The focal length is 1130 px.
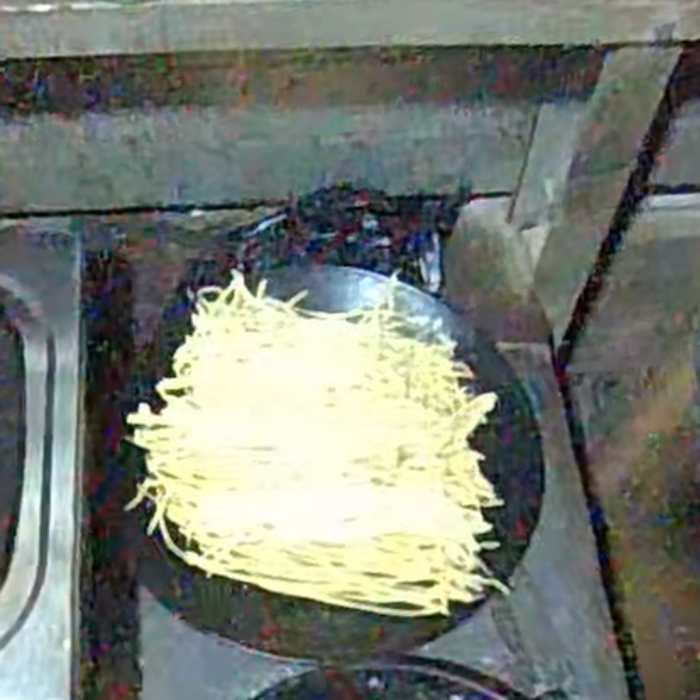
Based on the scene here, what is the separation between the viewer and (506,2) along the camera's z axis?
23.38 inches

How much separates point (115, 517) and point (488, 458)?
0.237m

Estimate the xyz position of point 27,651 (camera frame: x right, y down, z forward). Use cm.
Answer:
(-15.8, 14.7, 54.1)

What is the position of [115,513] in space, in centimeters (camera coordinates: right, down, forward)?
(-14.4, 10.0, 68.0)

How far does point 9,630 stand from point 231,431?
204mm

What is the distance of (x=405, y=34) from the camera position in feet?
1.979

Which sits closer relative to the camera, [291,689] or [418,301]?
[291,689]

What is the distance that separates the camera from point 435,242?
0.767 metres

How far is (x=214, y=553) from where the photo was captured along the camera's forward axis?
675 mm

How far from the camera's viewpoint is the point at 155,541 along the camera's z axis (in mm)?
676

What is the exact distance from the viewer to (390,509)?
0.687 metres

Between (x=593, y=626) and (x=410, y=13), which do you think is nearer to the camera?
(x=410, y=13)

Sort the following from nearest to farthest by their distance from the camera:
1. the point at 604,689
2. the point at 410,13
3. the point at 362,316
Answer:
the point at 410,13, the point at 604,689, the point at 362,316

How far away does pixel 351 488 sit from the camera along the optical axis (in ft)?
2.271

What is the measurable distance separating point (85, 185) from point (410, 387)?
0.825ft

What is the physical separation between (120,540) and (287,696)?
0.137 m

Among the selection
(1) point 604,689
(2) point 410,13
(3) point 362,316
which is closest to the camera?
(2) point 410,13

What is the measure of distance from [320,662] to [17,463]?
0.205 meters

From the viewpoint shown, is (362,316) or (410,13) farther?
(362,316)

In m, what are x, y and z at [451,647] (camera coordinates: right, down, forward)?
(0.057, 0.169, 0.649)

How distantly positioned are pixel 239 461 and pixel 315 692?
14.8 centimetres

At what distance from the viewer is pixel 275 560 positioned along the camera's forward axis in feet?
2.209

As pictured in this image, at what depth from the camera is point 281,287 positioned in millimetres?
746
